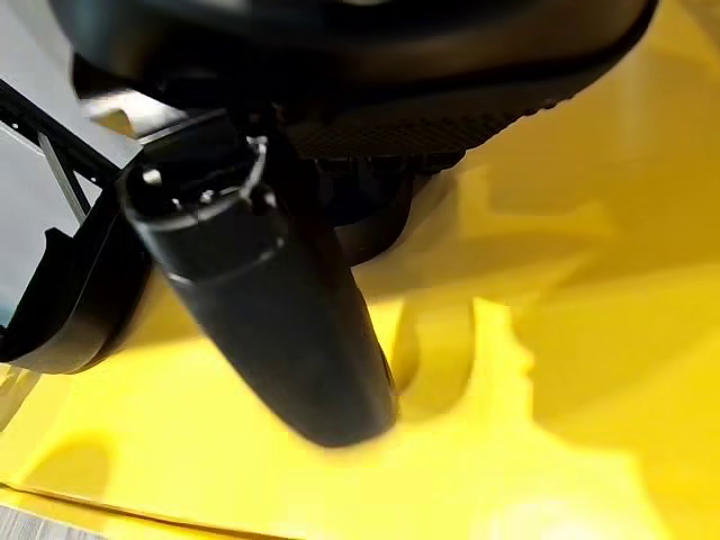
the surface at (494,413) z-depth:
10.7 cm
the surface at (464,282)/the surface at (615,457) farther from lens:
the surface at (464,282)
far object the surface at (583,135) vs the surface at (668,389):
the surface at (583,135)
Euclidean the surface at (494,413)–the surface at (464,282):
4.9 cm
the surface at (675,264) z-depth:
10.4 cm
